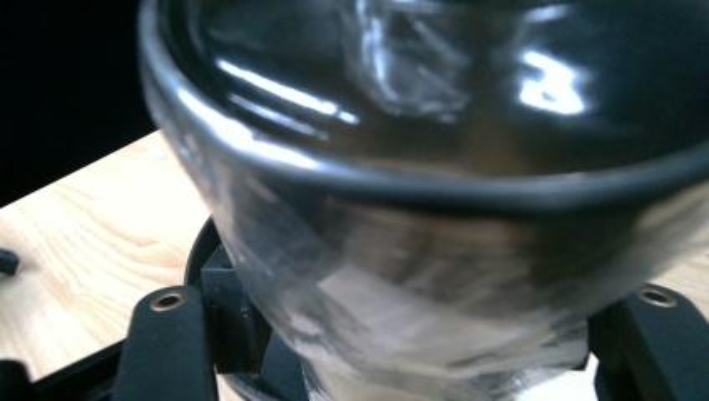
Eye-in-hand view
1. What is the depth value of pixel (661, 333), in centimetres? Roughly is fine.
~6 cm
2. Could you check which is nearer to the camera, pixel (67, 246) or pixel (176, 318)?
Pixel (176, 318)
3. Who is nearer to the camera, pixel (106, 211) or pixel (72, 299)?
Pixel (72, 299)
